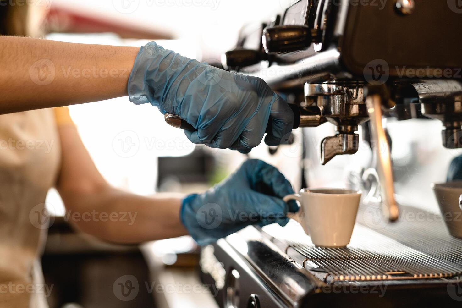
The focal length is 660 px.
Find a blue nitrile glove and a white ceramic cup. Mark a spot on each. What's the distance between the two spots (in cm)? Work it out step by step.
Blue nitrile glove: pixel (210, 100), depth ≈ 65.2 cm
White ceramic cup: pixel (327, 214), depth ≈ 72.6 cm
Gap across the image ≈ 17.5 cm
Depth gap = 72.6 − 65.2 = 7.4 cm
Total distance = √(gap across the image² + depth gap²) = √(17.5² + 7.4²) = 19.0 cm
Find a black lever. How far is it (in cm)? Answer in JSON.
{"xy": [190, 128], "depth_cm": 69.1}
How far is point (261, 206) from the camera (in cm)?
80.9
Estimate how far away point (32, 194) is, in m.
0.958
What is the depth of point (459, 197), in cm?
72.2
